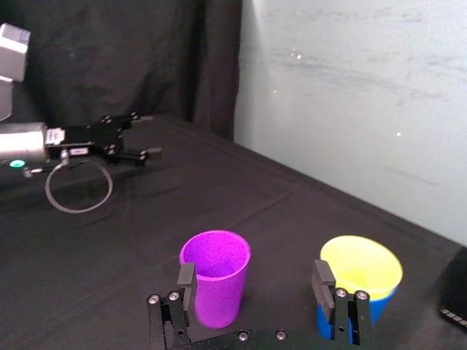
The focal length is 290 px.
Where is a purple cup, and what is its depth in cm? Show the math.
Position in the image: (220, 253)
Endpoints: (208, 231), (234, 319)
Apparent size = sqrt((234 - 208)^2 + (319 - 231)^2) = 92 px
True size ≈ 9.2 cm
Distance = focal length * true size / apparent size = 290 * 9.2 / 92 = 29.0 cm
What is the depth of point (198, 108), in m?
0.941
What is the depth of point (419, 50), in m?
0.576
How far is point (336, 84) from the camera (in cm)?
73.8
